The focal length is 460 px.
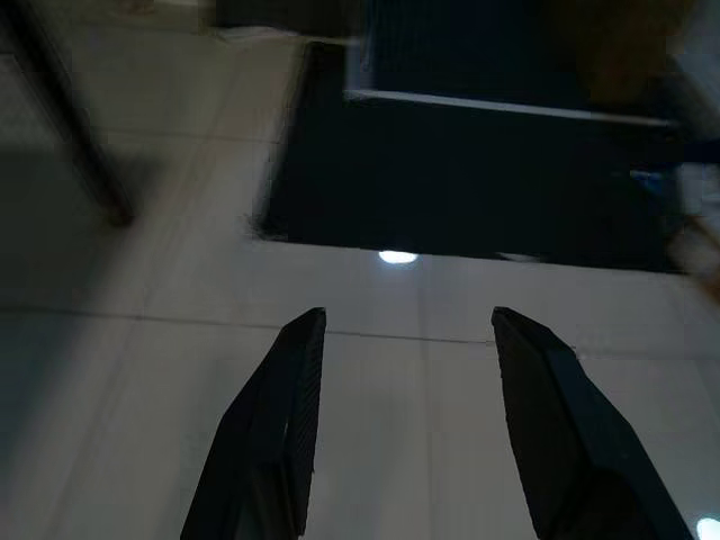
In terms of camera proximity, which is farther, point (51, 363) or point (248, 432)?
point (51, 363)

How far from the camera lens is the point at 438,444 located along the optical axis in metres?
0.739

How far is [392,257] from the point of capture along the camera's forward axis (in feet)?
3.186

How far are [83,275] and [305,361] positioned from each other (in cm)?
96.9

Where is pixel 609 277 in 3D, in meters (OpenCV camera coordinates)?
(0.535, 0.027, 0.977)

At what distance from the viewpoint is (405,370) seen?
0.815 meters

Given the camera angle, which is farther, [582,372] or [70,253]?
[70,253]

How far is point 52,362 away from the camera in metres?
0.795

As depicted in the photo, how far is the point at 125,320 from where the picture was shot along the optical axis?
33.14 inches

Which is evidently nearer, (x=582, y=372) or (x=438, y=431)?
(x=582, y=372)

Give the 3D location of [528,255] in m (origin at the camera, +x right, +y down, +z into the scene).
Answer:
(0.370, -0.019, 1.003)

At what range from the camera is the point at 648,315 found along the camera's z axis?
92.0 centimetres

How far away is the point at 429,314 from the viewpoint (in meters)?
0.888

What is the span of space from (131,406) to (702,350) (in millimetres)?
1056

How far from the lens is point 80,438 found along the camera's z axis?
72.1 cm

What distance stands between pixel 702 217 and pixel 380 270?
28.04 inches

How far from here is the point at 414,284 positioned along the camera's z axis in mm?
929

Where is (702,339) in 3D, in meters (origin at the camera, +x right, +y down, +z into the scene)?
(0.678, 0.147, 0.901)

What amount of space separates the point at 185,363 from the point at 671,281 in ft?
3.303

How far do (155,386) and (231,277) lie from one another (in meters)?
0.244

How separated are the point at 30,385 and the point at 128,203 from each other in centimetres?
39.3
